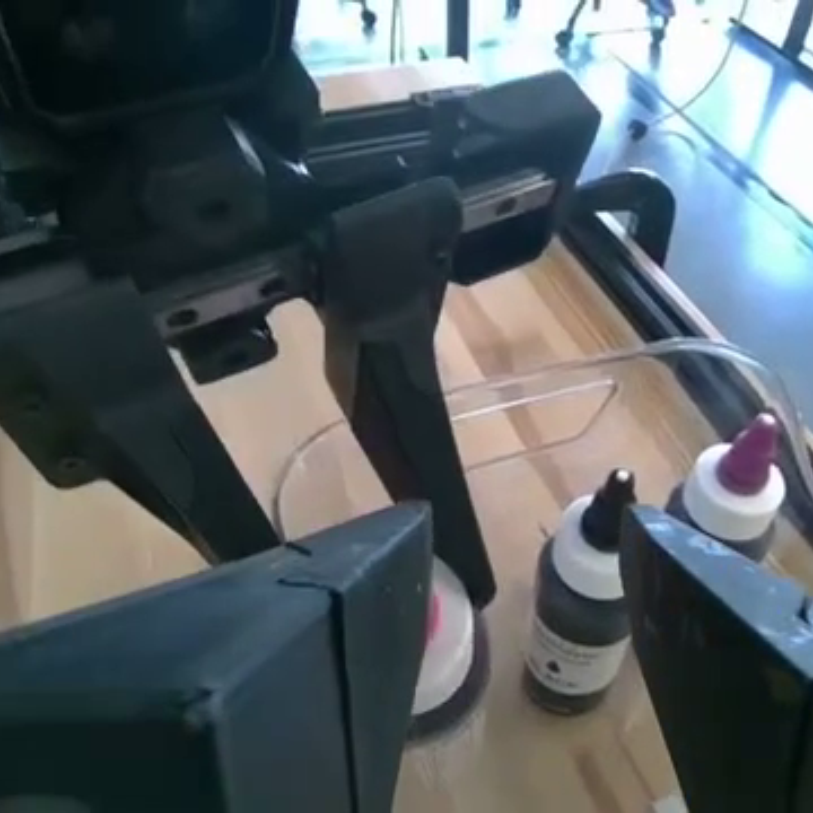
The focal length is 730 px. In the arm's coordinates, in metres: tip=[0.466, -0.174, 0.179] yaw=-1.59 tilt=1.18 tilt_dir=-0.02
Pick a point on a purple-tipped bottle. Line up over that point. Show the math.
Purple-tipped bottle: at (726, 500)
Spot straight below the gripper: below the image
Error right in the image ~ 0.067 m
Error up in the image ~ 0.075 m
Image right, in the arm's axes = (cos(yaw), sin(yaw)) = (cos(-1.59), sin(-1.59)) = (-0.019, -1.000)
Image up, in the arm's axes = (-sin(yaw), cos(yaw)) = (1.000, -0.019)
Move = error right * image right + error up * image up = 0.067 * (-0.019, -1.000) + 0.075 * (1.000, -0.019) = (0.074, -0.068) m
New position = tip + move = (0.466, -0.174) + (0.074, -0.068) = (0.540, -0.242) m
Distance to move = sqrt(0.074**2 + (-0.068)**2) = 0.100 m
Lined up before moving (within 0.02 m)? 0.100 >= 0.02, so no
